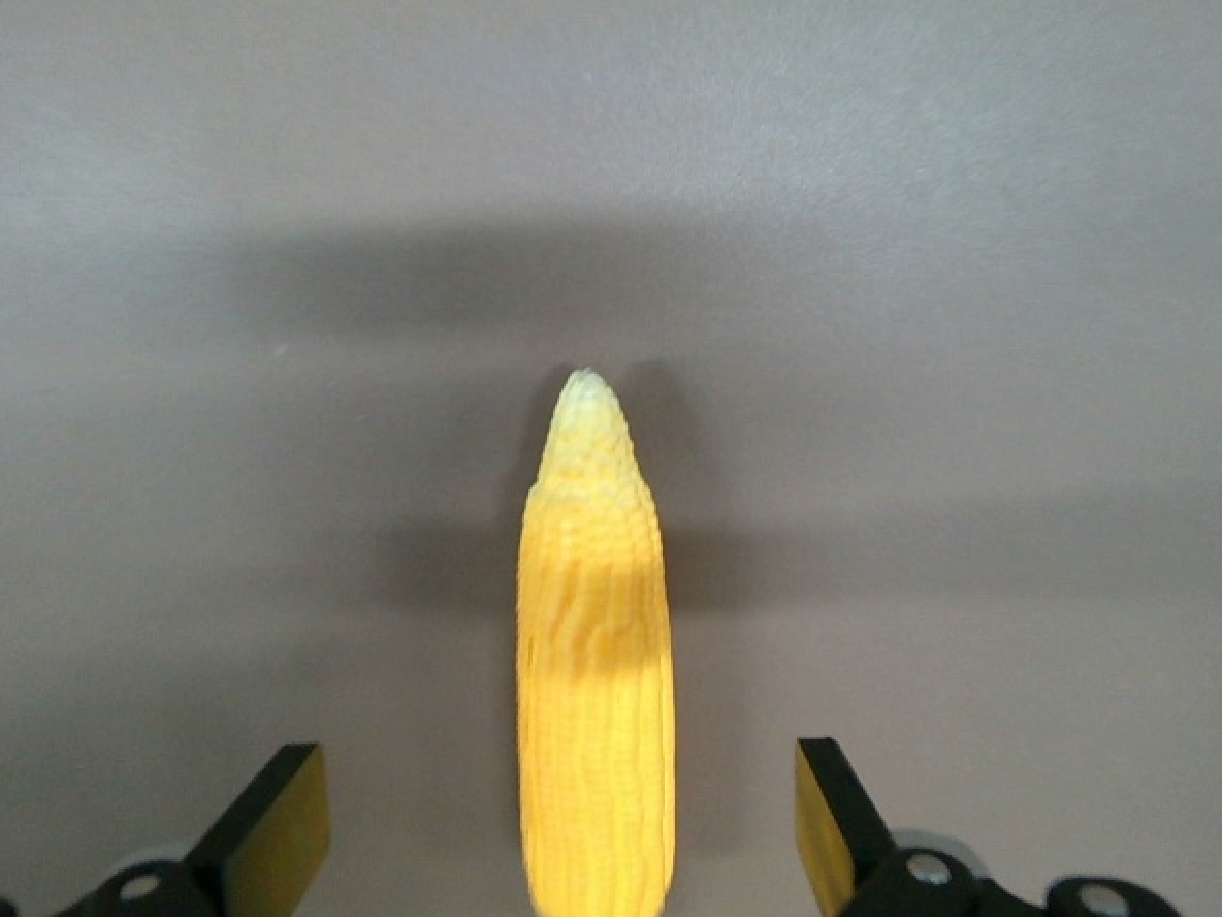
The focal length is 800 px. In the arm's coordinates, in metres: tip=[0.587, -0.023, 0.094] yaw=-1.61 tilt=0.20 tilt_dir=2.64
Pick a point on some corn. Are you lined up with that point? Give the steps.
Corn: at (595, 622)
Where the gripper would land: (592, 618)
Gap right in the picture ≈ 0.001 m
Gap up in the picture ≈ -0.002 m
Picture right, in the arm's axes = (cos(yaw), sin(yaw)) = (cos(-1.61), sin(-1.61)) = (-0.039, -0.999)
Picture up, in the arm's axes = (-sin(yaw), cos(yaw)) = (0.999, -0.039)
Move = gap right · picture right + gap up · picture up = 0.001 · (-0.039, -0.999) + (-0.002) · (0.999, -0.039) = (-0.002, -0.001) m
Target = tip + move = (0.587, -0.023) + (-0.002, -0.001) = (0.585, -0.024) m
Distance to move = √((-0.002)² + (-0.001)²) = 0.002 m
Lined up (within 0.02 m)? 0.002 < 0.02, so yes
